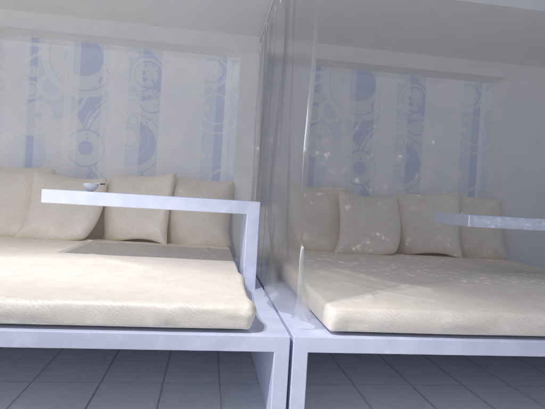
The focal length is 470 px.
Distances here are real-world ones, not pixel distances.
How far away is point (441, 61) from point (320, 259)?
6.61 ft

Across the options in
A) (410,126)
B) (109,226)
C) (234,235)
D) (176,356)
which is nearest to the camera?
(176,356)

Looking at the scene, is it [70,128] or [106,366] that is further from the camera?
[70,128]

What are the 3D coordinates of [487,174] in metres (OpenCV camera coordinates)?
(1.87, -0.26, 4.10)

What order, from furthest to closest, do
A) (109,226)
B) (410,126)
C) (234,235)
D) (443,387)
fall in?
1. (410,126)
2. (234,235)
3. (109,226)
4. (443,387)

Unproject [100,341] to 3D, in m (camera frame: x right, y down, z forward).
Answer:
(-0.57, 0.45, 1.55)

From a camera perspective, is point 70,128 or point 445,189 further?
point 445,189

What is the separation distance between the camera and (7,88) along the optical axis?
141 inches

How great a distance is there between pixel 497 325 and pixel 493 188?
2.55m

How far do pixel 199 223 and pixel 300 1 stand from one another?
1.93 metres

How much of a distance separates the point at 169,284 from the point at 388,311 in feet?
2.81

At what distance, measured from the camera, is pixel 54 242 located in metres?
3.05

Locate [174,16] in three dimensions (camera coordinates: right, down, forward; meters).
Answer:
(-0.68, -1.31, 3.31)

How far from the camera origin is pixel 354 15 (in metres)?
3.09

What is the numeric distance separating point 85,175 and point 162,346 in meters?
2.45

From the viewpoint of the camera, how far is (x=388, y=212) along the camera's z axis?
362 centimetres

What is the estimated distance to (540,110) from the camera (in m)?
3.94

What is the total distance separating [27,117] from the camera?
3600mm

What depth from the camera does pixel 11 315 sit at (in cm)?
152

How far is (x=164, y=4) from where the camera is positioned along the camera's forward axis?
3.10 meters

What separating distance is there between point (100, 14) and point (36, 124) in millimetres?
977

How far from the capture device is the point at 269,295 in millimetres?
2038
